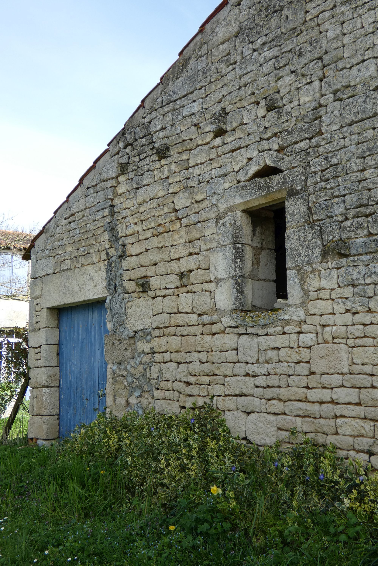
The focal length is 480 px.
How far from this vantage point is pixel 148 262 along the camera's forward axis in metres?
5.03

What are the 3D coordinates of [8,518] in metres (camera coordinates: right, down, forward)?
(-1.45, 1.89, 3.81)

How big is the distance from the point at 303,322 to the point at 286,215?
873 millimetres

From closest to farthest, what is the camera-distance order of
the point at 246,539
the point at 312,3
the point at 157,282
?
1. the point at 246,539
2. the point at 312,3
3. the point at 157,282

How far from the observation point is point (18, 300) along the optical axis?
1203cm

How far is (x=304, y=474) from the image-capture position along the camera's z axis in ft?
10.7

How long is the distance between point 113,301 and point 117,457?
1687 mm

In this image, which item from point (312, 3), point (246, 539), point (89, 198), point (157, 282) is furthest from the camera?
point (89, 198)

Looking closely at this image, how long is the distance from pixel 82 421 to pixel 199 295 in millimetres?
2573

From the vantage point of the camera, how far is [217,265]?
14.0 feet

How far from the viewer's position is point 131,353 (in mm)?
5125

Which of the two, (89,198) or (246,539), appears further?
(89,198)

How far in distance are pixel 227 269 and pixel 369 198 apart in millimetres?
1358

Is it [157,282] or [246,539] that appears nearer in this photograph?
[246,539]

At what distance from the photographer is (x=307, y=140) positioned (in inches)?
145

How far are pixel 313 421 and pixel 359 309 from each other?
898 mm

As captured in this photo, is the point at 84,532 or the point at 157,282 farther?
the point at 157,282

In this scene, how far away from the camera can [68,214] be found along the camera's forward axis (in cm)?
628

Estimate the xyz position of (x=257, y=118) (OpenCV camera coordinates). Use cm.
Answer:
(58, -140, 405)

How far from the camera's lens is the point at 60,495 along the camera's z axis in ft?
13.6

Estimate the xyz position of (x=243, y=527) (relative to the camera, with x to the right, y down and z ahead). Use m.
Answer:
(0.35, 1.59, 3.09)

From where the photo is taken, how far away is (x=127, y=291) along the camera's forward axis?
207 inches

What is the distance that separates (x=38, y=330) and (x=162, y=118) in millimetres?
3377
